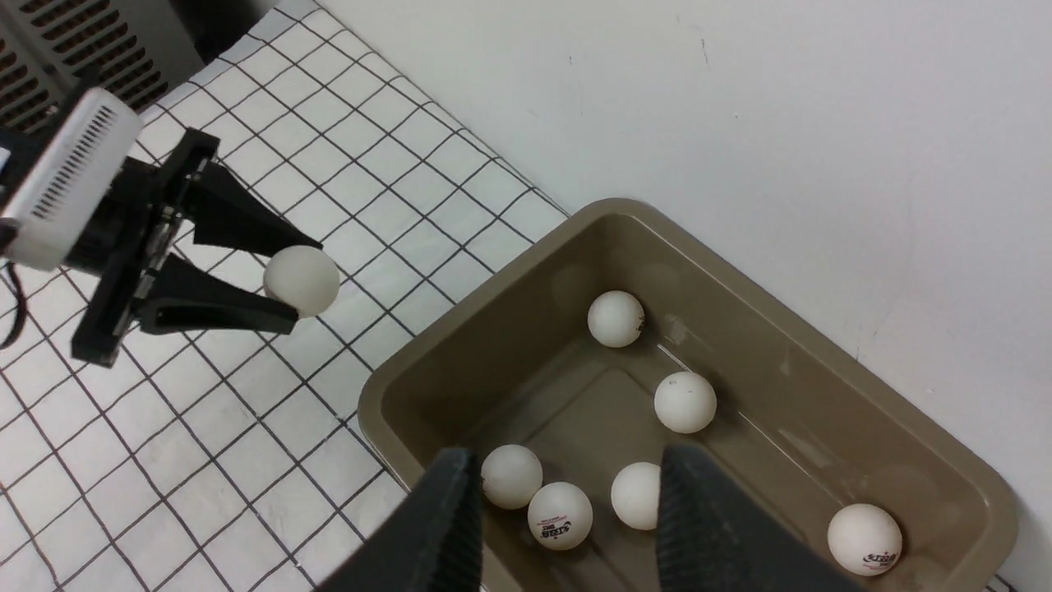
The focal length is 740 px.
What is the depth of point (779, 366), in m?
0.453
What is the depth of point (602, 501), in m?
0.490
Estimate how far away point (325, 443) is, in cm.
52.4
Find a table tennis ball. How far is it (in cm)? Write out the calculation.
Location: (513, 474)
Edges: (511, 444), (511, 509)
Apparent size = 509 - 444 = 65 px
Physical size ≈ 4.0 cm
Depth = focal length × physical size / apparent size = 740 × 4.0 / 65 = 45.5 cm
